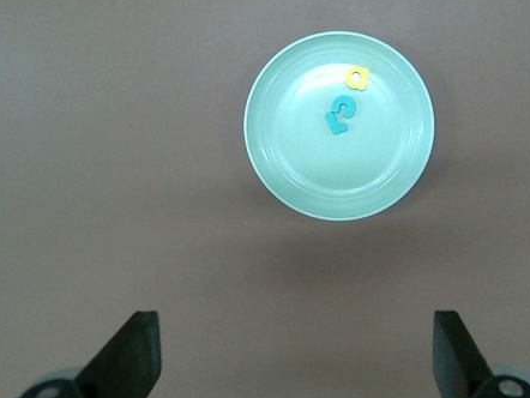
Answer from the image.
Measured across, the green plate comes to 19.7 cm.
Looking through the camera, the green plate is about 50.1 cm away.
